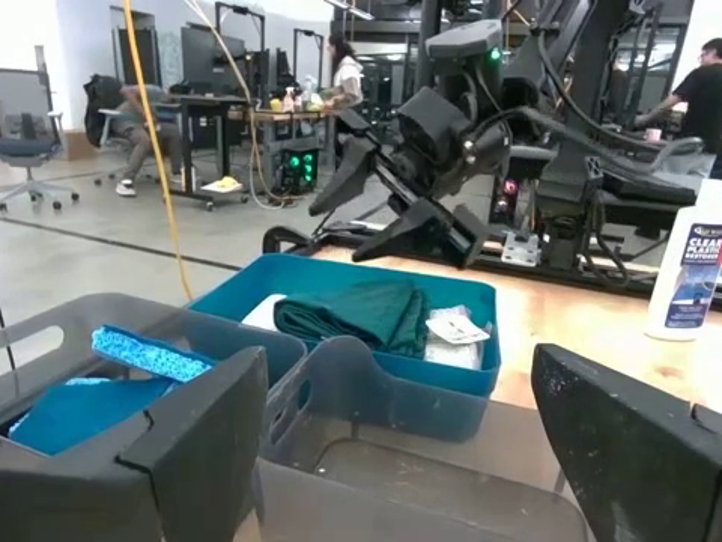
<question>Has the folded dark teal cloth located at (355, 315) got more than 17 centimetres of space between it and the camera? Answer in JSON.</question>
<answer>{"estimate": true}</answer>
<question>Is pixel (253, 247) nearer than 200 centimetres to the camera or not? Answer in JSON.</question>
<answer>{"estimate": false}</answer>
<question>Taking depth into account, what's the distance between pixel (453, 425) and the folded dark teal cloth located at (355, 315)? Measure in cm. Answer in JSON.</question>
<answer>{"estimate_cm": 10.7}</answer>
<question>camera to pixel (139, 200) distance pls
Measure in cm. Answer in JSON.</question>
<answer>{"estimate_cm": 443.8}</answer>
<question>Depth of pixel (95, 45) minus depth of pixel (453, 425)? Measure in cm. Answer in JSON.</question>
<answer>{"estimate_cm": 511.8}</answer>
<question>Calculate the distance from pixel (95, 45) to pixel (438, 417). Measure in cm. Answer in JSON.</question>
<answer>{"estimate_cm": 653.1}</answer>
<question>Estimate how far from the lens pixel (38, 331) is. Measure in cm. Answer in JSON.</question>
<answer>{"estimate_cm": 33.9}</answer>
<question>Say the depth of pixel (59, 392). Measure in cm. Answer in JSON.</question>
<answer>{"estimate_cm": 30.3}</answer>
